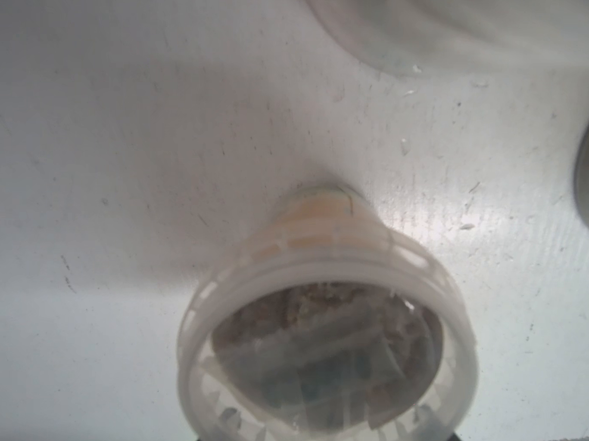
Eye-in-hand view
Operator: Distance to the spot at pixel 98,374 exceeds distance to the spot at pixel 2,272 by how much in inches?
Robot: About 0.8 inches
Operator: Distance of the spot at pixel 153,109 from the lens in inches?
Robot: About 4.1 inches
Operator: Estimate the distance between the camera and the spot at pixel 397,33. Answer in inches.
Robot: About 3.6 inches
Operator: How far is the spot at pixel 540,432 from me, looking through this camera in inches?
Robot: About 6.5 inches
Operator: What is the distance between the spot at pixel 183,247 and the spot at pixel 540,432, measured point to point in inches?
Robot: About 9.4 inches
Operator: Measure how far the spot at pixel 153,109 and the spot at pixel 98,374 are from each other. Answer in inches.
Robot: About 5.3 inches
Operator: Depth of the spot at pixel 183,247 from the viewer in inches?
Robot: About 4.9 inches
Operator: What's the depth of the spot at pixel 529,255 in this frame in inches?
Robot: About 4.7 inches
